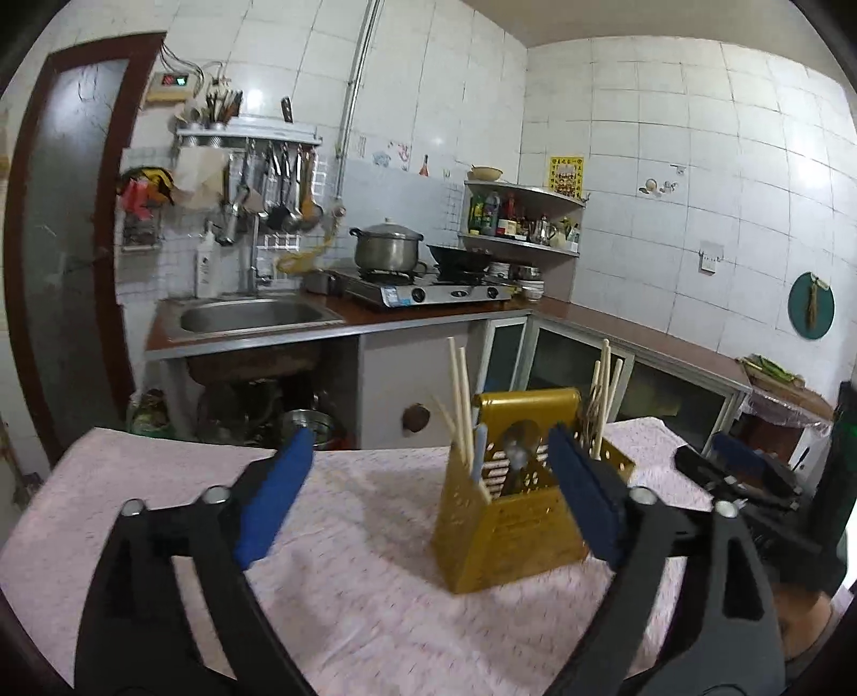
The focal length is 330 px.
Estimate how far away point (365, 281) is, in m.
1.14
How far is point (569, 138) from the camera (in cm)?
171.8
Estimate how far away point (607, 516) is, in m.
0.07
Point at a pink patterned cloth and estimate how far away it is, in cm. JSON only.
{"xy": [349, 588], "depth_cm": 22.0}
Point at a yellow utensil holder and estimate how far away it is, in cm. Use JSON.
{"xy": [486, 542], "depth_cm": 20.6}
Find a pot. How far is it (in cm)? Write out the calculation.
Location: (388, 247)
Endpoints: (356, 244), (418, 247)
Size in the image = √((418 - 356)² + (247 - 244)²) = 62 px
Real size ≈ 22.9 cm
Distance = focal length · real size / size in the image = 330 · 22.9 / 62 = 121.9 cm
